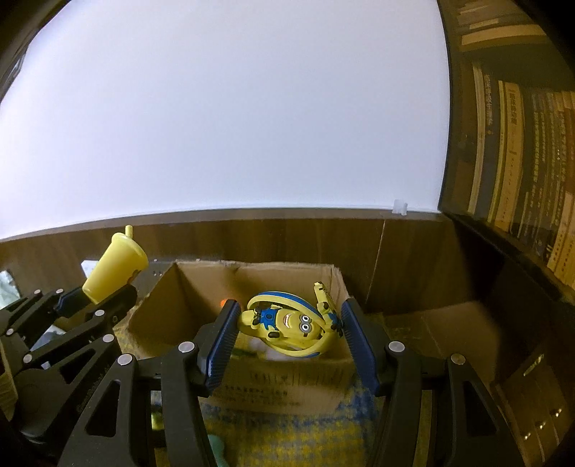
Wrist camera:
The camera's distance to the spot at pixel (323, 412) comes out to 22.3 cm.
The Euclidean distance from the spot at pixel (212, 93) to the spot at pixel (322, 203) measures 23.8 cm.
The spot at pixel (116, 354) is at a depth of 7.5 cm.
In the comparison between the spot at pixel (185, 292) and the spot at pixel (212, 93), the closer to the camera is the spot at pixel (212, 93).
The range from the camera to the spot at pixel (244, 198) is 32.7 cm.
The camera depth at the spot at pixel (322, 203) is 33.6 cm.
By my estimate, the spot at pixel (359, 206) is 34.1 cm from the camera.
